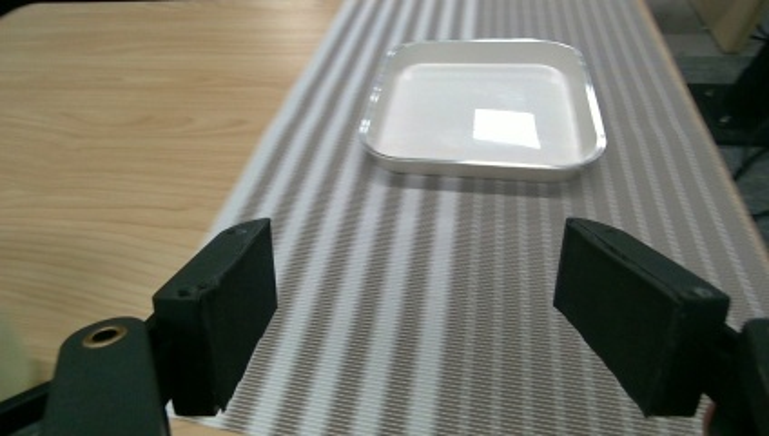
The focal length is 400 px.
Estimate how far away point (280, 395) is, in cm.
17.9
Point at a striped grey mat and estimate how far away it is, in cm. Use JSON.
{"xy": [436, 300], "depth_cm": 20.1}
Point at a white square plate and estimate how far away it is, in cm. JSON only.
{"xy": [485, 104], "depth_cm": 29.8}
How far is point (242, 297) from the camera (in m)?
0.076
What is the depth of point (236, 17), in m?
0.458
